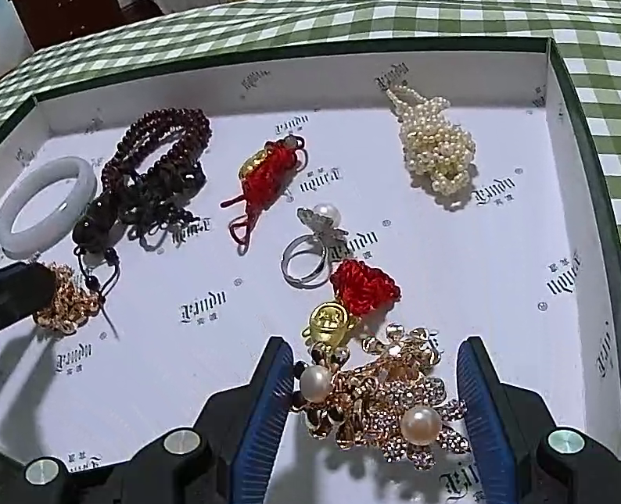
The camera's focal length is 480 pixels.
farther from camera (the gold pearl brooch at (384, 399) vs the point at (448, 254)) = point at (448, 254)
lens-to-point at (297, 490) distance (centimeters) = 12.3
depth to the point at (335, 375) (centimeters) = 12.6
